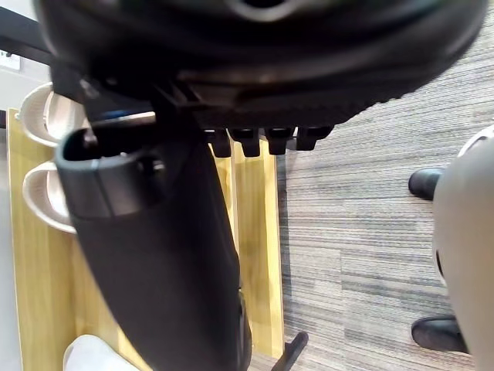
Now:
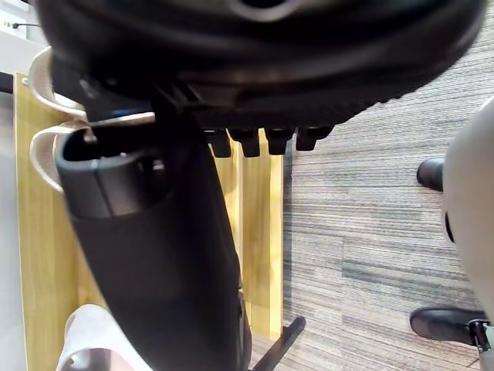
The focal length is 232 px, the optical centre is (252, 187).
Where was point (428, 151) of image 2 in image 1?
[418, 162]
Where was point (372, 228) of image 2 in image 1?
[368, 239]
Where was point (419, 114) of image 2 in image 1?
[407, 126]
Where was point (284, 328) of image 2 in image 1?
[286, 344]
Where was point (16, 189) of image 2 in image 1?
[11, 223]
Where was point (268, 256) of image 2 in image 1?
[267, 272]
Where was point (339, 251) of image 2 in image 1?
[337, 264]
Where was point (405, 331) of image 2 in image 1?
[408, 343]
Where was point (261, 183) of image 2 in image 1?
[256, 200]
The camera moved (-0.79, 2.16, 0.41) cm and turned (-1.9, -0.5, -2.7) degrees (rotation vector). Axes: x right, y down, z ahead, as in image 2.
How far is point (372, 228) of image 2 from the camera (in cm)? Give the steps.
Same point in image 1: (368, 239)
Lens distortion: small
Corrected for the turn = (368, 239) rotated by (1.9, 0.5, 2.7) degrees = (367, 237)
Disparity in y = 237 − 228 = 9 px, too small to triangulate
Depth by eye ≈ 54.5 cm
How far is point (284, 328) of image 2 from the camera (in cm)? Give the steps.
Same point in image 1: (286, 344)
Lens distortion: small
Corrected for the turn = (286, 344) rotated by (1.9, 0.5, 2.7) degrees = (280, 335)
Disparity in y = 335 − 328 = 7 px, too small to triangulate
Depth by eye ≈ 62.7 cm
